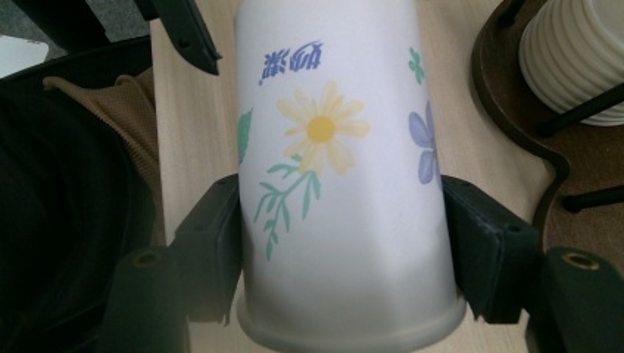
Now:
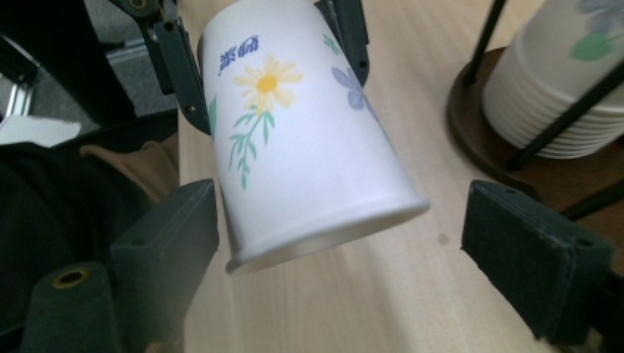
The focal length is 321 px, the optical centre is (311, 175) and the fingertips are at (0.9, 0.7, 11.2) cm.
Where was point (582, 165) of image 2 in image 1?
[623, 134]
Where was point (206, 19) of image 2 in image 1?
out of view
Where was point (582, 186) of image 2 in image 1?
[617, 158]
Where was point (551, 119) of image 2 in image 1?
[608, 83]
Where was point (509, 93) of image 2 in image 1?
[559, 43]
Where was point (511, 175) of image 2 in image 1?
[540, 142]
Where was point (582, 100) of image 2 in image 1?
out of view
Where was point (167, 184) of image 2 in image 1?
[145, 127]
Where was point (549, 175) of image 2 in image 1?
[584, 145]
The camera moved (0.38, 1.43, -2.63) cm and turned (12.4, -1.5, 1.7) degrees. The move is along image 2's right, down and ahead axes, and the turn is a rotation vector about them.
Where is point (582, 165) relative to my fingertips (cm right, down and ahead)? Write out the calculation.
In image 1: (623, 134)
Lens distortion: small
Without the rotation = (623, 134) rotated by (-12.4, 1.5, -1.7) degrees = (637, 194)
Parallax in x = 637 - 582 = 55 px
Pixels from centre = 637 - 311 = 326 px
Depth = (focal length · move right - pixels from centre · move ahead) / parallax = (321 · 0.38 - 326 · (-2.63)) / 55 = (121.98 - (-857.38)) / 55 = 979.36 / 55 = 17.8 cm
Right of the camera ≈ 15.2 cm
Down from the camera ≈ -0.6 cm
Offset = (right, down, depth) - fingertips = (15.2, -0.6, 17.8) - (0.9, 0.7, 11.2) = (14.3, -1.3, 6.6) cm
Is that point where the fingertips would close? no
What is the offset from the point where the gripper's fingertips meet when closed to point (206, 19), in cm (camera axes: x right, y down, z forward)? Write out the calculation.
In image 1: out of view, so can't triangulate
Depth by eye ≈ 27.9 cm
Right of the camera ≈ -9.2 cm
Down from the camera ≈ -13.7 cm
Offset = (right, down, depth) - fingertips = (-9.2, -13.7, 27.9) - (0.9, 0.7, 11.2) = (-10.1, -14.4, 16.7) cm
Is that point where the fingertips would close? no
